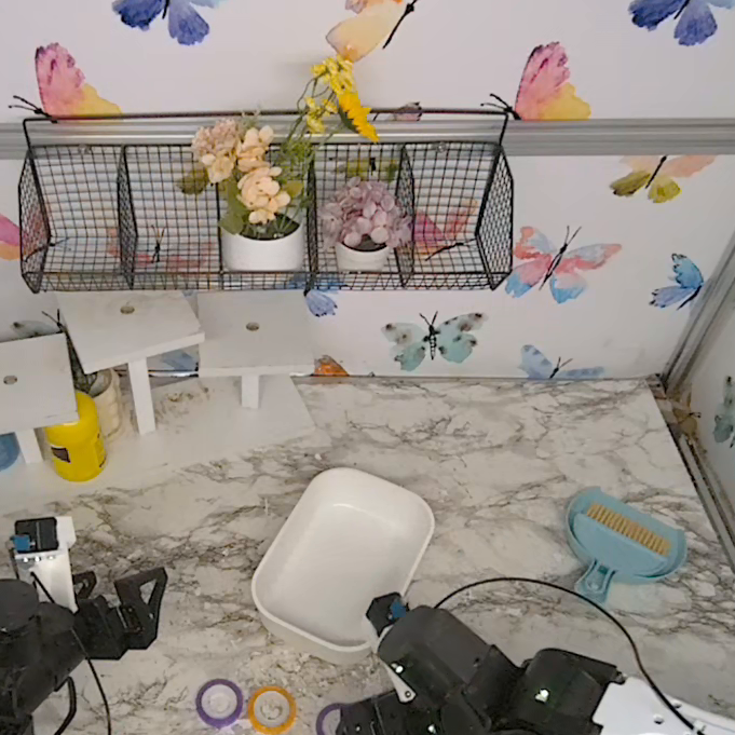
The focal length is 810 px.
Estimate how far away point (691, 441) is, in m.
1.22
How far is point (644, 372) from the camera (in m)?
1.27
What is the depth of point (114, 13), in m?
0.87
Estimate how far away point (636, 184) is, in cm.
103.2
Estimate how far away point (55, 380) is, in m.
1.02
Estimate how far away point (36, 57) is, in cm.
90.8
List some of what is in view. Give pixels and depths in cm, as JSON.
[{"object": "yellow artificial flower", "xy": [341, 94], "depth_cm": 82.9}, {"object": "yellow bottle", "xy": [76, 451], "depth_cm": 104.0}, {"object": "white pot purple flowers", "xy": [366, 219], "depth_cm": 88.9}, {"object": "white pot peach flowers", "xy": [257, 175], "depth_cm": 82.0}]
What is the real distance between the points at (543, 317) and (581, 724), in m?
0.76
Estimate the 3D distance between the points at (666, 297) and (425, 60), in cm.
52.1
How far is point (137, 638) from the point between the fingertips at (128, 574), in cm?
10.1
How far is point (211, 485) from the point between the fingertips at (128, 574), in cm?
29.7
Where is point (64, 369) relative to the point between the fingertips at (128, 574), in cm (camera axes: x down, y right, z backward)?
-23.3, -10.9, -18.4
